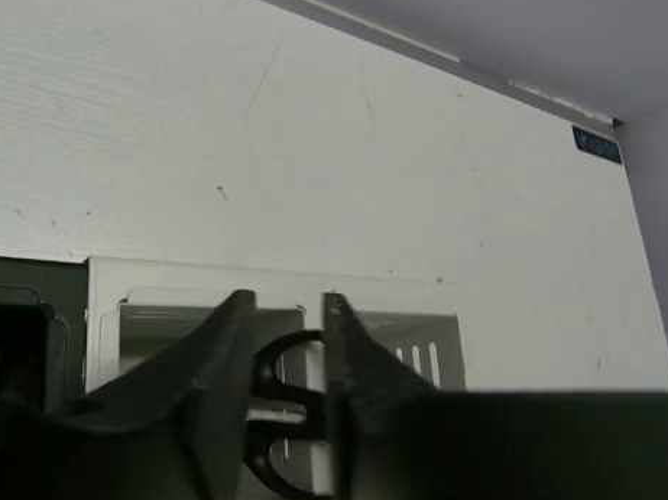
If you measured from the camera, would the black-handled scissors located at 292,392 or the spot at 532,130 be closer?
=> The black-handled scissors located at 292,392
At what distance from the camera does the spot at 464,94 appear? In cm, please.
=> 57.9cm
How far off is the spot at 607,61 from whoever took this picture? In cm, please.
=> 64.5cm
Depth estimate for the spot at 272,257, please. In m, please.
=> 0.387m
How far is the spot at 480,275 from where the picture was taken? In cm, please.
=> 51.8cm
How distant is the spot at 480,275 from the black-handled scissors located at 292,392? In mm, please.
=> 337mm
